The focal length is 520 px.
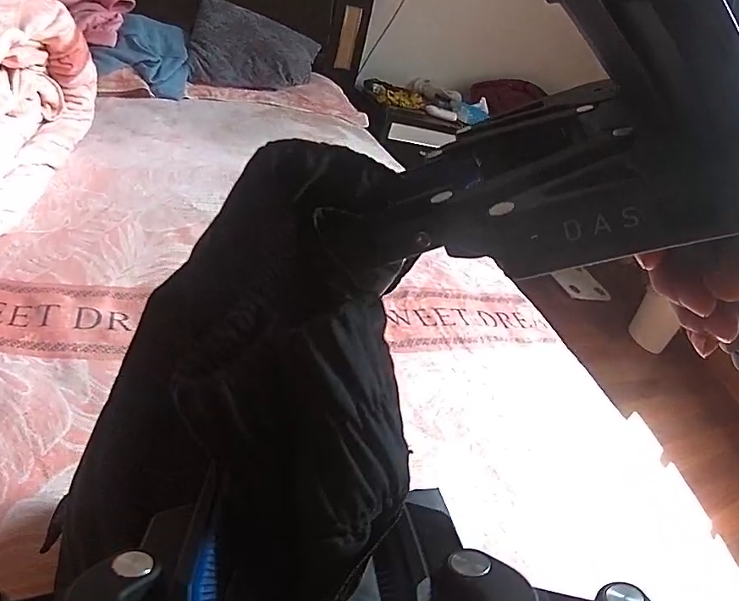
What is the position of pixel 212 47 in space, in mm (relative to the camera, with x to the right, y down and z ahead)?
(-474, -814, 1460)

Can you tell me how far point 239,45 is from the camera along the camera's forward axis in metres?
1.504

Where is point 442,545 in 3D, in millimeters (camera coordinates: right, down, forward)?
(14, 44, 87)

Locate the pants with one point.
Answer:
(267, 366)

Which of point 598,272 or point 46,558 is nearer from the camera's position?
point 46,558

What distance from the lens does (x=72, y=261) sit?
63.8cm

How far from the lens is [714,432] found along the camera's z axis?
5.301ft

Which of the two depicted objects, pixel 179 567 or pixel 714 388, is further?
pixel 714 388

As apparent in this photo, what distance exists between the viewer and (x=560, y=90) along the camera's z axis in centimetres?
233.3

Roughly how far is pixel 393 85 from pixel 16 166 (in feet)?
5.210

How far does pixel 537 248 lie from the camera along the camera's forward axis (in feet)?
0.422

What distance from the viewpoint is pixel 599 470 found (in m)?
0.608

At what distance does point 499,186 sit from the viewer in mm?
143

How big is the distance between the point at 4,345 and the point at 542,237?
57.1 centimetres

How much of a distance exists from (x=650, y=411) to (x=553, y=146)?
1.737m

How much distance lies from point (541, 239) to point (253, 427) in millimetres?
84

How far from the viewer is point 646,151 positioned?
0.121m

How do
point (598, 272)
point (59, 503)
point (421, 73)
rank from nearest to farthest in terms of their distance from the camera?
point (59, 503), point (421, 73), point (598, 272)
